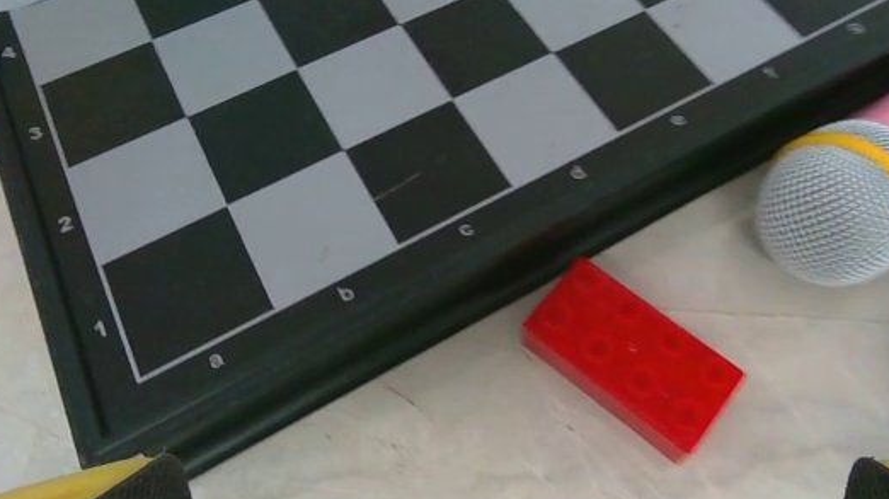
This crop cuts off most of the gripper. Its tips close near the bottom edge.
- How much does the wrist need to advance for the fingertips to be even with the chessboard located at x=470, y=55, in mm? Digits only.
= 170
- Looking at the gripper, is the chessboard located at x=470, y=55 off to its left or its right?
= left
